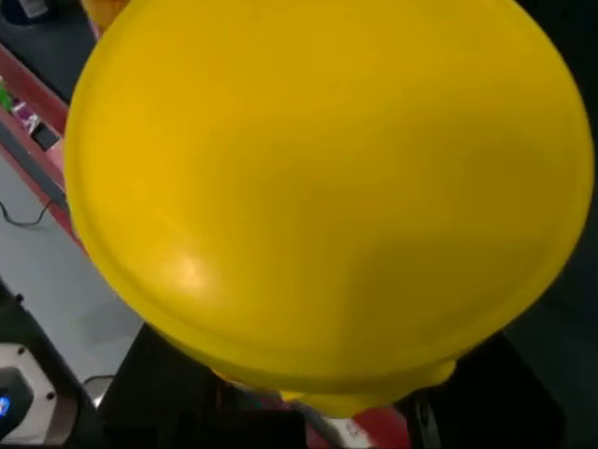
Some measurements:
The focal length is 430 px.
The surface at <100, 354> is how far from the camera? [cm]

118.7 cm.

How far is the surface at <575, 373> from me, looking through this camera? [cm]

31.7 cm.

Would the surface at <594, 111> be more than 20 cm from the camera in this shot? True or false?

True.

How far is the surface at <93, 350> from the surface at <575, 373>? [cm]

119.2 cm.

